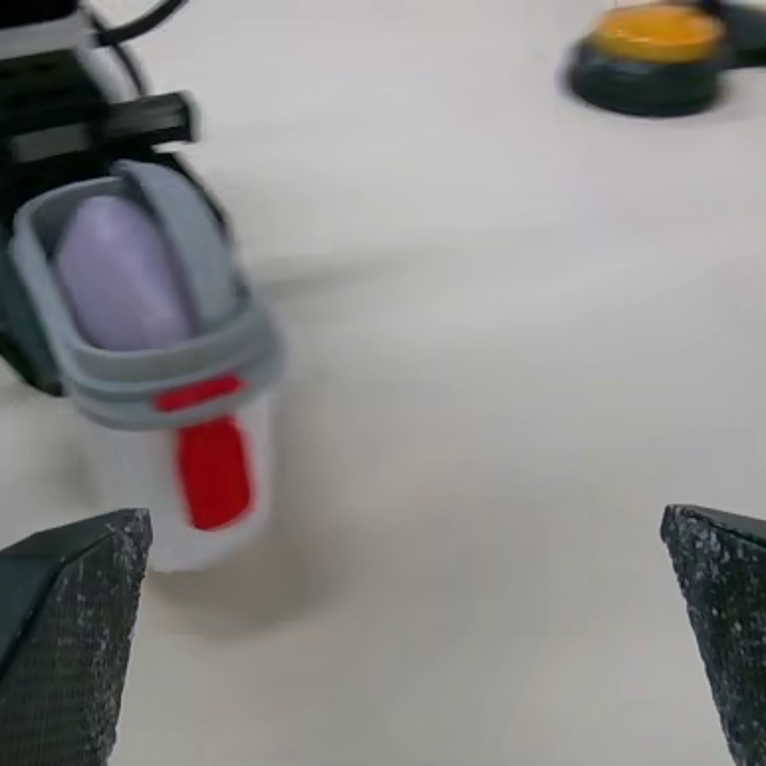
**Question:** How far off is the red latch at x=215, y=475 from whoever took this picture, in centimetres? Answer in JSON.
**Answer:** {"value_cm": 16.7}

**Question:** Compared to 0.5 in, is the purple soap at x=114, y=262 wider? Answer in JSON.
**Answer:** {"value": true}

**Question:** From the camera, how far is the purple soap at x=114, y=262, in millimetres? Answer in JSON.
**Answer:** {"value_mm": 163}

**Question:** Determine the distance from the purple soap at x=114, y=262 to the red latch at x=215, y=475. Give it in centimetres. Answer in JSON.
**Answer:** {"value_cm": 5.0}

